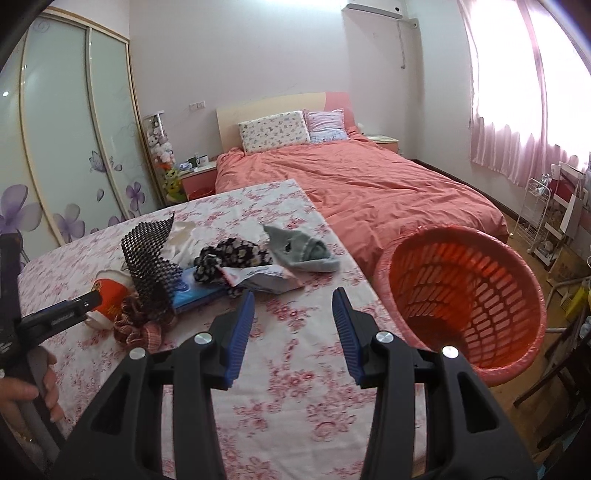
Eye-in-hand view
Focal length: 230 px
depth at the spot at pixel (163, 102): 183.7 centimeters
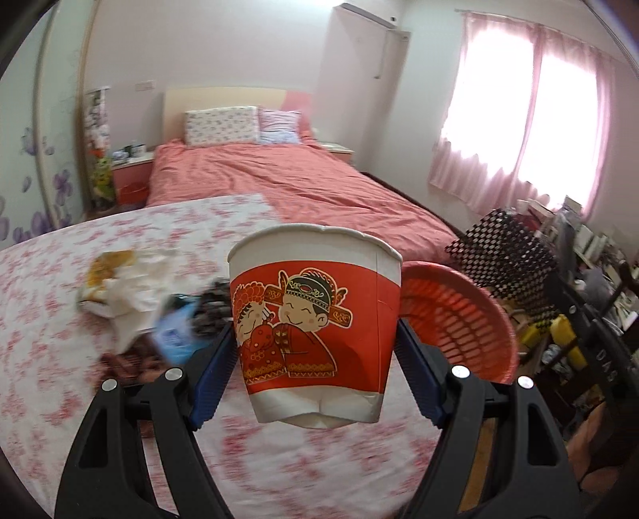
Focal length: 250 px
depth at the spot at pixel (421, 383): 7.8 centimeters
